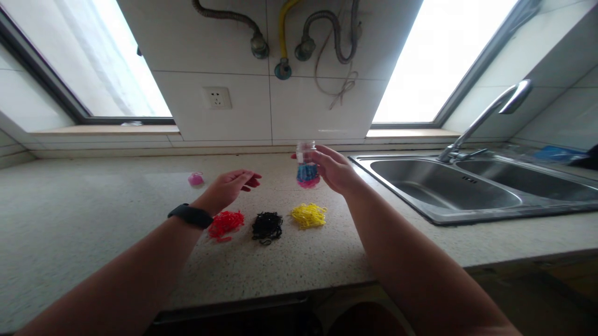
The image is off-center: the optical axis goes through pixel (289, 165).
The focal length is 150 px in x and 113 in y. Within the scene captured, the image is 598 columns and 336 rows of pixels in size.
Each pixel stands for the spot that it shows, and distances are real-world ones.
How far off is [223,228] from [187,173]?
322 mm

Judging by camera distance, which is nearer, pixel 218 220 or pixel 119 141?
pixel 218 220

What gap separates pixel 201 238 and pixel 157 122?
77.7 centimetres

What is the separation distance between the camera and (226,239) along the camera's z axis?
0.907ft

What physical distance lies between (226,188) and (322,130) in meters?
0.51

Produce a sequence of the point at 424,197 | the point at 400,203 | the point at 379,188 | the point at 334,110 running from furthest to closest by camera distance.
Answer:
the point at 424,197 > the point at 334,110 > the point at 379,188 > the point at 400,203

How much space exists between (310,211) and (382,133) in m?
0.66

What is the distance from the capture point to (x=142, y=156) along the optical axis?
0.63 meters

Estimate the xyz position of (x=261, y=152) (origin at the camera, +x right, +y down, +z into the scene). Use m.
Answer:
(-0.128, -0.082, 0.678)

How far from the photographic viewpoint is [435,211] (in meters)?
0.36

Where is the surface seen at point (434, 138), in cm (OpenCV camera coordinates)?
(79.0, -19.6, 79.2)

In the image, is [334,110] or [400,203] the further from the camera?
[334,110]

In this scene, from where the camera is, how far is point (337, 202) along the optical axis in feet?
1.23

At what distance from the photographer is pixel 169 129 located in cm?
63.3

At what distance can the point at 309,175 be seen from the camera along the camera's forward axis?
0.28 metres

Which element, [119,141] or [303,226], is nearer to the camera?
[303,226]

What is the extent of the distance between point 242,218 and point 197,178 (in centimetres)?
23.5

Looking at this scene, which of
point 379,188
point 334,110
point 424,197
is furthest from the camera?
point 424,197

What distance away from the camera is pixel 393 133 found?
2.395 ft

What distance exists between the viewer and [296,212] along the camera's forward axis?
33.1cm

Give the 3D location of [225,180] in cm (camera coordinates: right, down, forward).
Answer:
(-12.4, 3.8, 28.5)

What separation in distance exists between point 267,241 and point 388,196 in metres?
0.36

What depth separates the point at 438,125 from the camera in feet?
2.84
